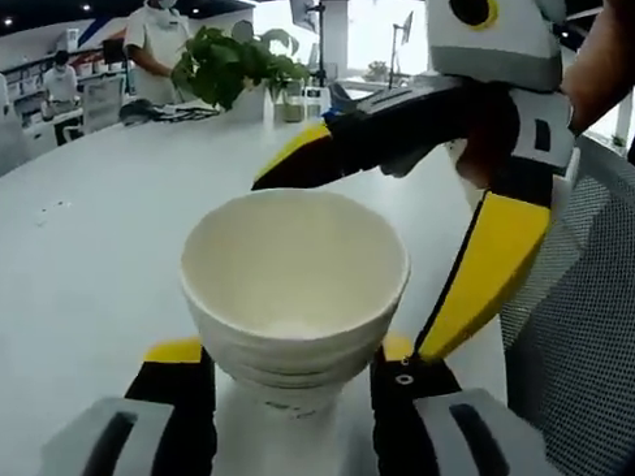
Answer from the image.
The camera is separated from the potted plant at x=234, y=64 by 56.5 cm.
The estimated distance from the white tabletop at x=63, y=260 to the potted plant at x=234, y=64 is 59.4 cm.
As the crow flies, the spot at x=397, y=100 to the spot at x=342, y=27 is 606.5 cm.
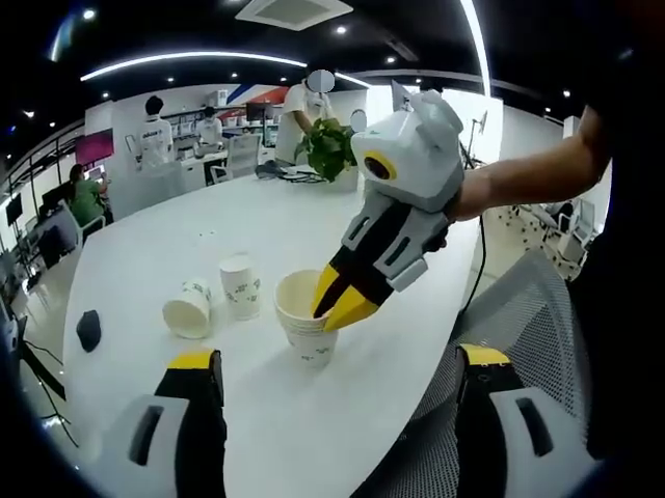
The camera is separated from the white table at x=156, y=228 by 56.0 cm.
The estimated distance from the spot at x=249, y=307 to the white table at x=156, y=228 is 57.3 cm.
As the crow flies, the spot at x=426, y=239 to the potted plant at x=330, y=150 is 69.2 cm.
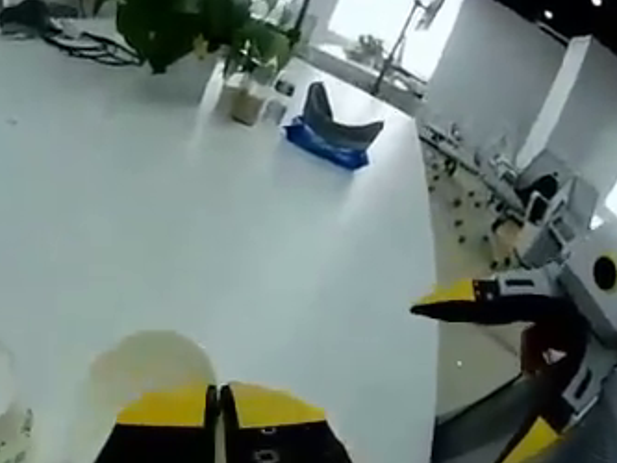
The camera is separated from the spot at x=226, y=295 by 35.1 cm.
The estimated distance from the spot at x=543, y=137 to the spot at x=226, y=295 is 507.1 cm.
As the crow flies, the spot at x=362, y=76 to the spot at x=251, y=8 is 286.6 cm.
